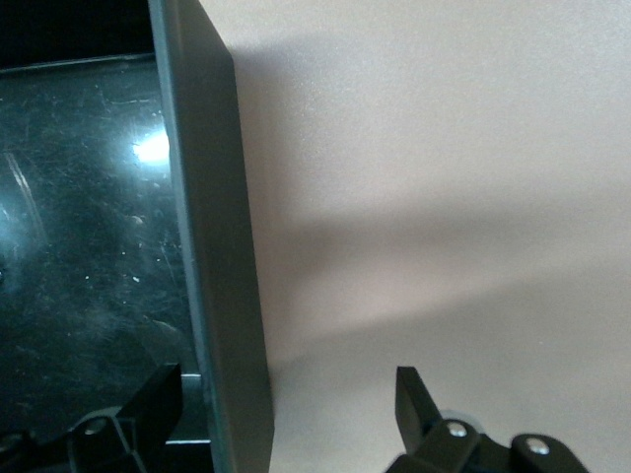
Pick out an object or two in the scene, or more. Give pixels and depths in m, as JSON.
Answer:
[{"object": "wall", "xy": [212, 246], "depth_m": 0.119}]

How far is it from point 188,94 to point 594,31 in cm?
19.6

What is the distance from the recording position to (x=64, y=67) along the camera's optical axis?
20.0cm

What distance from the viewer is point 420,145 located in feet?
0.646

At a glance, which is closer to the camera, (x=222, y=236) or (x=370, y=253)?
(x=222, y=236)

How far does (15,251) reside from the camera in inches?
8.59

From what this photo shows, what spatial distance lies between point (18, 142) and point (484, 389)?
0.965ft

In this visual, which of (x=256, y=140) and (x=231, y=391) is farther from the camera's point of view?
(x=256, y=140)

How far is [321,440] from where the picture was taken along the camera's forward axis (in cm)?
22.6

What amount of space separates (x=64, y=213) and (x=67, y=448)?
154mm

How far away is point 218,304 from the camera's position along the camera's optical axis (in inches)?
4.72

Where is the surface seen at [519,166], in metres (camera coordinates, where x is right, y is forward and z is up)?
(0.104, 0.195, 0.037)

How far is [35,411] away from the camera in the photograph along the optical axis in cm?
23.4

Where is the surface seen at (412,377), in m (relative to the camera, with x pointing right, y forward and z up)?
(0.034, 0.136, -0.050)

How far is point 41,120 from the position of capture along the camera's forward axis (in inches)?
8.08

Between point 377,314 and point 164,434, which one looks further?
point 377,314

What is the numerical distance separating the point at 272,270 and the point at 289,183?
49mm

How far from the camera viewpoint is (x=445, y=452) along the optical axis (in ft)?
0.314
